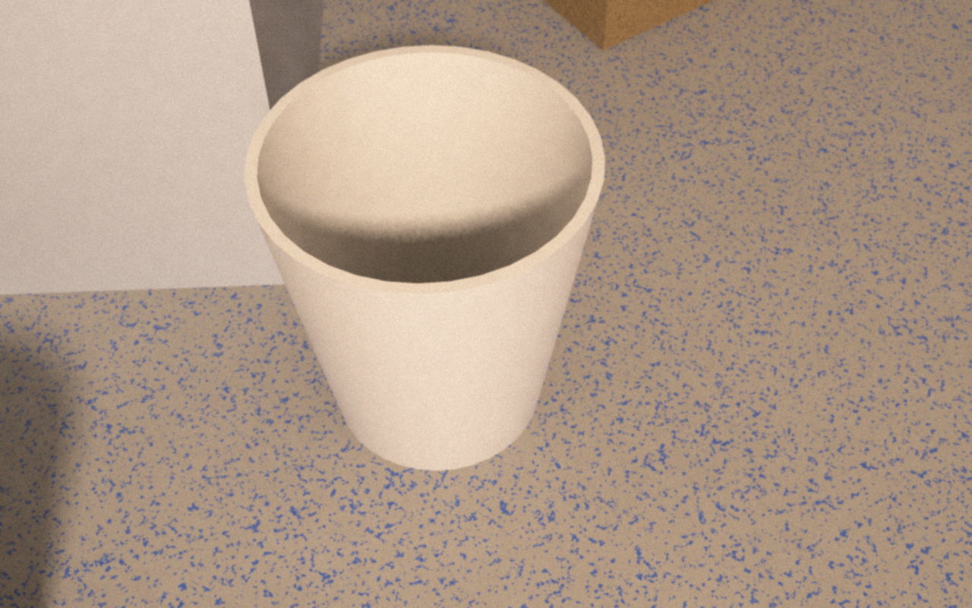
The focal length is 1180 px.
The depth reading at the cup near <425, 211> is 0.344 metres.
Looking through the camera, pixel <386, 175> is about 0.332 metres away.
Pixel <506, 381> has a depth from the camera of 0.302 metres.
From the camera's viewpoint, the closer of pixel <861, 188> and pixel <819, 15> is pixel <861, 188>.
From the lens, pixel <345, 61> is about 0.307 metres away.
